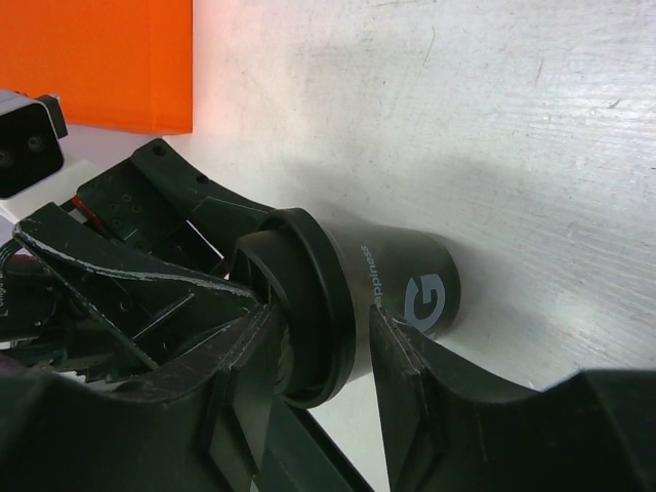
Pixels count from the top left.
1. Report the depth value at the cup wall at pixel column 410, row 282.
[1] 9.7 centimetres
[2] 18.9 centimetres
2
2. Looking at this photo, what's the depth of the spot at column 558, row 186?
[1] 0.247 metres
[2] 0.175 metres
2
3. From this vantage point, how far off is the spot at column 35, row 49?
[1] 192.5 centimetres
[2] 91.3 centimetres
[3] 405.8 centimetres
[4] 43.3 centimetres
4
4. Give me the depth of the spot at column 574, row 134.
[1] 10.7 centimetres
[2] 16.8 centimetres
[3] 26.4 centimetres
2
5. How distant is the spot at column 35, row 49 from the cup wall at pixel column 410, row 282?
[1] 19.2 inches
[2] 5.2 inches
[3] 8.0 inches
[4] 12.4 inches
1
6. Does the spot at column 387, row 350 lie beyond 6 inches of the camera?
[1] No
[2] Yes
1
